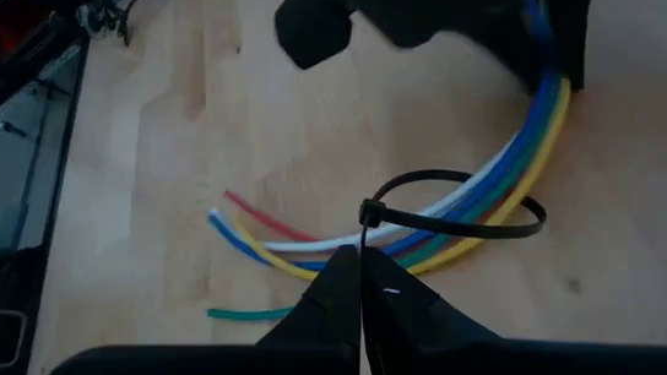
1. Pixel (659, 259) closer than 11 cm to the lens?
A: No
B: Yes
A: No
2. Which is more close to camera, pixel (584, 341) or pixel (243, 205)?
A: pixel (243, 205)
B: pixel (584, 341)
B: pixel (584, 341)
3. Tell me how far into the scene pixel (627, 155) sits, measured from the camera.
A: 127.2 cm
B: 64.7 cm
C: 16.7 cm
D: 32.9 cm
C: 16.7 cm
4. Estimate the distance that separates pixel (584, 341) and pixel (627, 155).
A: 7.7 cm
B: 5.2 cm
A: 7.7 cm
